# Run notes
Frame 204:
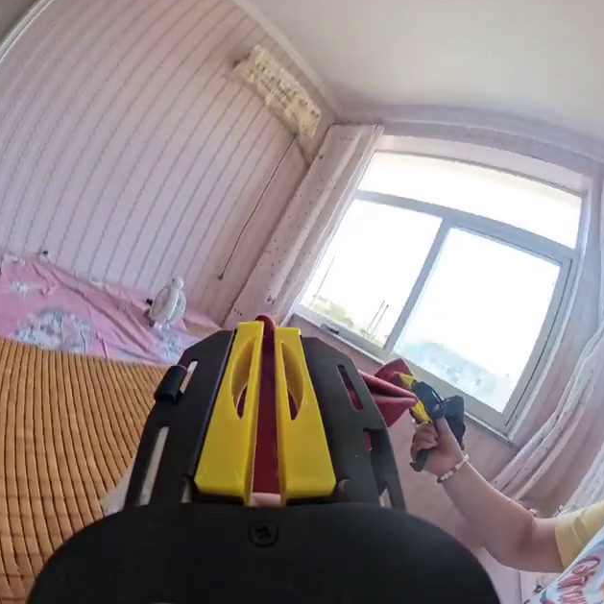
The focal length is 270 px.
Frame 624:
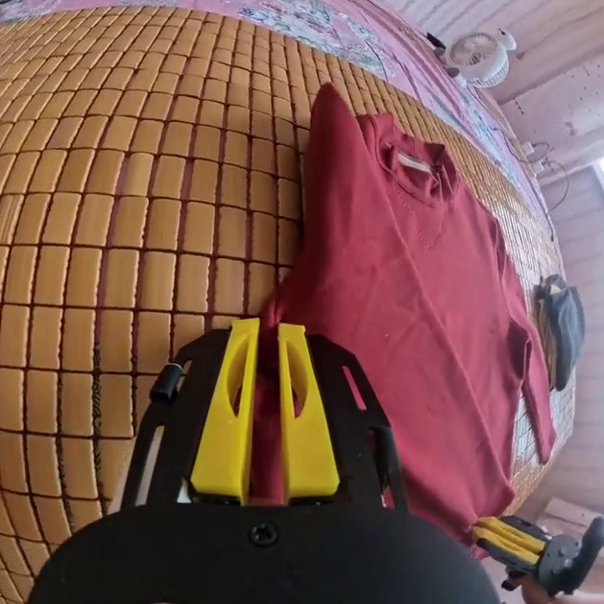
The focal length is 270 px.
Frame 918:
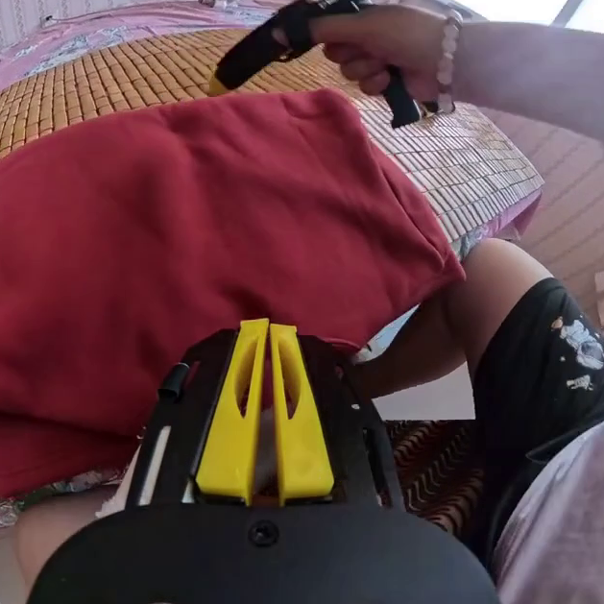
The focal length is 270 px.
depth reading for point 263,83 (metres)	0.51
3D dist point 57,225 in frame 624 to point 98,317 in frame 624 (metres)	0.09
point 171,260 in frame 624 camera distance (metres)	0.21
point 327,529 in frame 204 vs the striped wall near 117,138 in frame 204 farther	striped wall near 117,138 in frame 204
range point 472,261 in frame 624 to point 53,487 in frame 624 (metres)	0.64
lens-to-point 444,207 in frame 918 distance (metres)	0.48
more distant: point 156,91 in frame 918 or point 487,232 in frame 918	point 487,232 in frame 918
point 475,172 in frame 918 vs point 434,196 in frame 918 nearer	point 434,196 in frame 918
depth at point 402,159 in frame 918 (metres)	0.50
